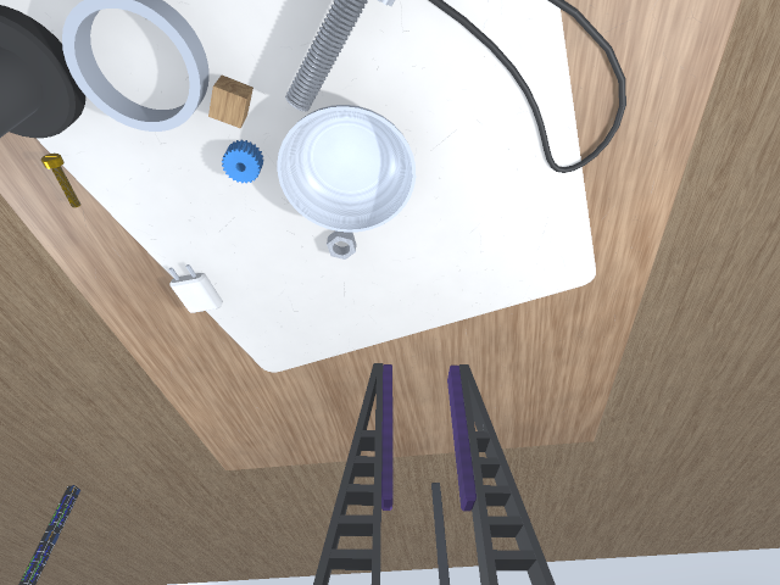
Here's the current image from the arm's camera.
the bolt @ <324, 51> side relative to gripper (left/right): Left
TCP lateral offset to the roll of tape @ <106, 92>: Left by 22 centimetres
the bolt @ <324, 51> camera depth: 31 centimetres
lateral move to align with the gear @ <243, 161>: Left by 13 centimetres
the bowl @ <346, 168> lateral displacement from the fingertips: Left by 5 centimetres
